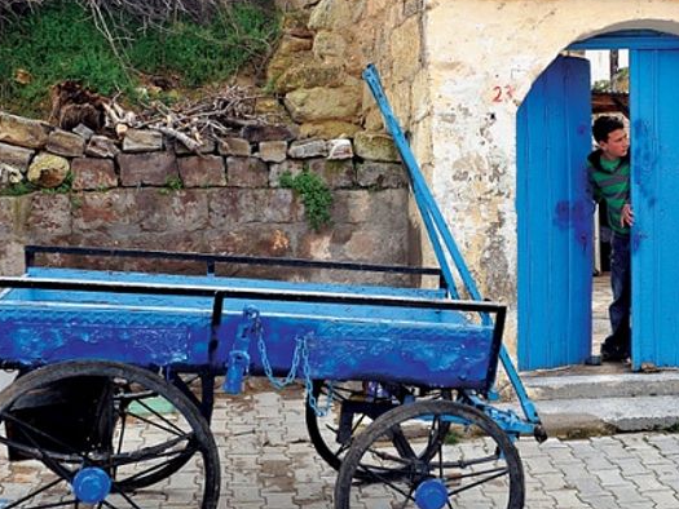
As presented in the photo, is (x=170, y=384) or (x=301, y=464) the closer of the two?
(x=170, y=384)

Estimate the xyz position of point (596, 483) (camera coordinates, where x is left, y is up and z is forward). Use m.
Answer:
(-1.25, -1.12, 5.69)

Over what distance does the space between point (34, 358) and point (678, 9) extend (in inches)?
179

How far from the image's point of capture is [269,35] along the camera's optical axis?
889cm

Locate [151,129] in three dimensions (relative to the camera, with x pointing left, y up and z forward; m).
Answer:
(1.15, 0.76, 7.30)

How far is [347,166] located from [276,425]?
1742 mm

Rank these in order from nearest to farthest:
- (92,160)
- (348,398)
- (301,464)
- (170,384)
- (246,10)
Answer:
(170,384), (348,398), (301,464), (92,160), (246,10)

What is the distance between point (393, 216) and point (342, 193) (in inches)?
14.6

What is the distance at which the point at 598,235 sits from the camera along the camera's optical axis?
1411 centimetres

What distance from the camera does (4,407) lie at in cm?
406

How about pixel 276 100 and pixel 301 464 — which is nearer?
pixel 301 464

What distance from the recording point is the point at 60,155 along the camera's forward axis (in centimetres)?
716

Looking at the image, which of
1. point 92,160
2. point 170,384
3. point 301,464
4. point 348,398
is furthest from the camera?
point 92,160

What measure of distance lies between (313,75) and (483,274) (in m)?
2.13

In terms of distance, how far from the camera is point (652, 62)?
23.9ft

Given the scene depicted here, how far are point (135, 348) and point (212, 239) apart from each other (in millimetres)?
3113

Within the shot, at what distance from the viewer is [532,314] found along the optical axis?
738 centimetres

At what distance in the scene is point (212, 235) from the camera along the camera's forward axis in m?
7.33

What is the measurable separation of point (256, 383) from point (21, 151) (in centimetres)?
200

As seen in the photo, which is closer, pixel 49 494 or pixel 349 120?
pixel 49 494

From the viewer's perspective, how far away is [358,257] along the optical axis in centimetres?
753

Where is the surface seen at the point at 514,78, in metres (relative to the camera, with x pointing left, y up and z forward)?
(-1.02, 1.04, 6.91)

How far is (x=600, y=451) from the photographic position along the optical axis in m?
6.23
